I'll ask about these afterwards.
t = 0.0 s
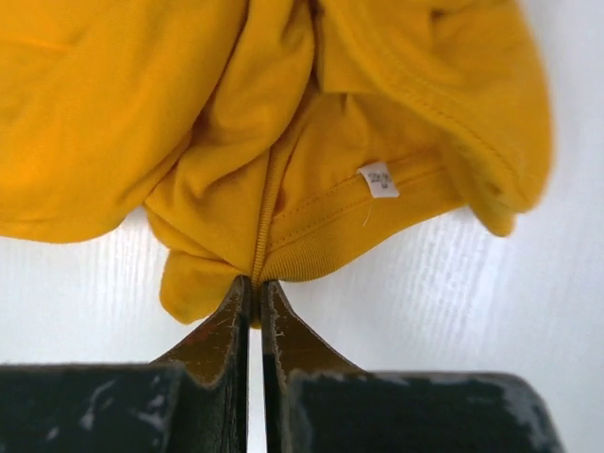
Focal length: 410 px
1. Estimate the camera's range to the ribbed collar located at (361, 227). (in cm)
17.2 cm
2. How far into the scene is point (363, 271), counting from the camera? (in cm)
19.1 cm
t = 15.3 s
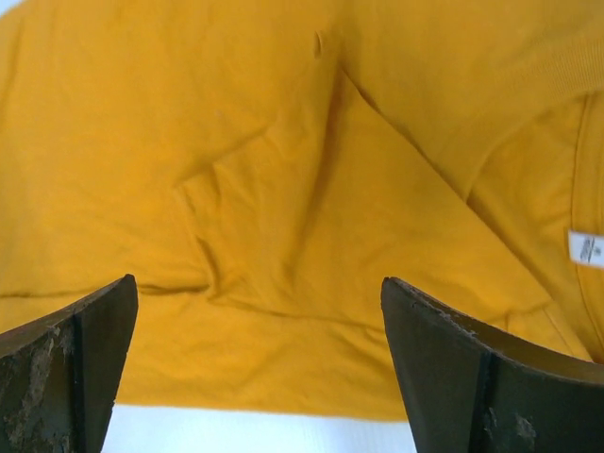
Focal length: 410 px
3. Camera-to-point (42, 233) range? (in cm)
33.3 cm
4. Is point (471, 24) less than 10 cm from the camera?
no
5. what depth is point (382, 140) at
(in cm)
22.4 cm
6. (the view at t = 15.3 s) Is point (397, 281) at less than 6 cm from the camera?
no
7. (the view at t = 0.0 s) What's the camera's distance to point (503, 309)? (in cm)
18.6 cm
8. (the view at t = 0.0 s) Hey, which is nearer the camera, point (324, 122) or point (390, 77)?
point (390, 77)
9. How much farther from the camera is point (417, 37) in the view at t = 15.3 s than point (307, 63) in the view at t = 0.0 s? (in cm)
5.0 cm
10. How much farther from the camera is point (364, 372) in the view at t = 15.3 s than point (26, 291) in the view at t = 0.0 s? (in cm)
4.6 cm
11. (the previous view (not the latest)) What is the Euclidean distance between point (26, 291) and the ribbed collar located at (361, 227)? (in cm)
18.7 cm
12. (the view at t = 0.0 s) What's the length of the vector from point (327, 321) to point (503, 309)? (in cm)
7.8 cm
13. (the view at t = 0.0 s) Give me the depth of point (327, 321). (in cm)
19.6 cm
